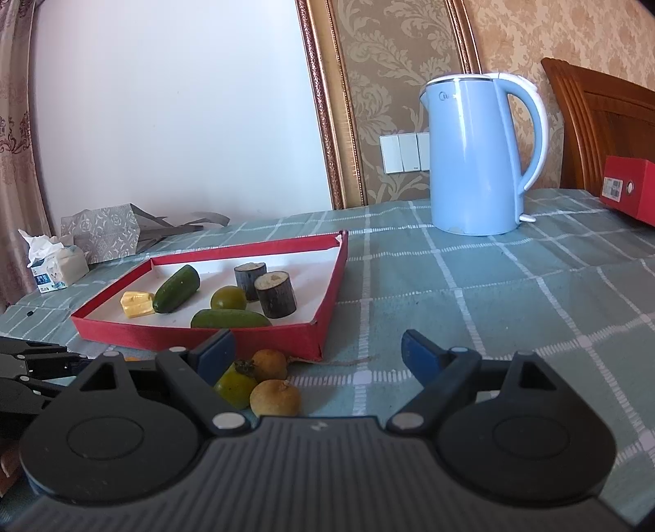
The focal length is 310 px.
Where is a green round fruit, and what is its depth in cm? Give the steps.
Pixel: (228, 296)
Opposite edges: (211, 297), (246, 298)
Apparent span = √((246 − 211)² + (298 − 297)²) = 35 px
Physical span ≈ 3.4 cm
Distance from the camera = focal length × physical span ÷ apparent span = 310 × 3.4 ÷ 35 = 30.1 cm
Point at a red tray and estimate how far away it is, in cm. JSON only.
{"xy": [315, 261], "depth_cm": 38.5}
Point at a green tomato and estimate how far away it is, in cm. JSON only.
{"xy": [235, 386], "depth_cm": 17.7}
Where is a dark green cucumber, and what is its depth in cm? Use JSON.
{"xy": [183, 283], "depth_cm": 34.2}
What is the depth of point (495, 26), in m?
0.532
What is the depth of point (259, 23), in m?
0.654
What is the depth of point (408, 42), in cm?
56.2
